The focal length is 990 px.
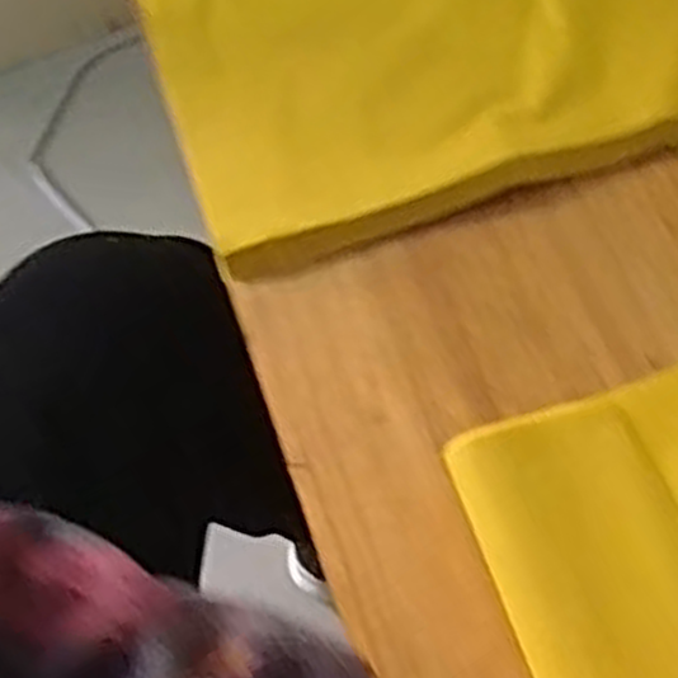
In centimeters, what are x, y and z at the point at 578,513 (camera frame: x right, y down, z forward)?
(10.2, 7.4, 40.8)

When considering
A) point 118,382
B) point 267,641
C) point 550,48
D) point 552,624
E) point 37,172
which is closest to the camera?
point 267,641

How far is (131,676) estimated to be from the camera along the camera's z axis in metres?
0.291

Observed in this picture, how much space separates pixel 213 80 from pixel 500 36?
152mm

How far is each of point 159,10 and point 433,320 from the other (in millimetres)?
234

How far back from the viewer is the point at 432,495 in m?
0.431

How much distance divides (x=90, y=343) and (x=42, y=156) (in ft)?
2.095

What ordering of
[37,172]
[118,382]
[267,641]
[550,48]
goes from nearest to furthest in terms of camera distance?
[267,641], [550,48], [118,382], [37,172]

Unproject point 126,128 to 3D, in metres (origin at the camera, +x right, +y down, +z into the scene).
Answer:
(-0.227, -0.229, 1.132)

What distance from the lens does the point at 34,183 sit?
1.170 m

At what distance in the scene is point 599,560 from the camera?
0.402 meters

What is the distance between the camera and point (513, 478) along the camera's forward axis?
412 mm

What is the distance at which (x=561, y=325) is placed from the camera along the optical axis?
46.3 centimetres

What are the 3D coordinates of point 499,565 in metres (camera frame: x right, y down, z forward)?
(0.068, 0.095, 0.406)

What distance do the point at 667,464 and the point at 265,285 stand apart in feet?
0.671

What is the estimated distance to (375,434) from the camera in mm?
448

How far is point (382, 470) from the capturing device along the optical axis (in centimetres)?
43.9

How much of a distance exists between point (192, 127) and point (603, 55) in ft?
0.710

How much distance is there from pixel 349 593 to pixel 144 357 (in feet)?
0.728

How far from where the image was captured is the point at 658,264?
47.0 centimetres

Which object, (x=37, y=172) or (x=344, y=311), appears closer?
(x=344, y=311)

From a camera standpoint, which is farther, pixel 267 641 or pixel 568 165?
pixel 568 165

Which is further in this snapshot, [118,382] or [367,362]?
[118,382]
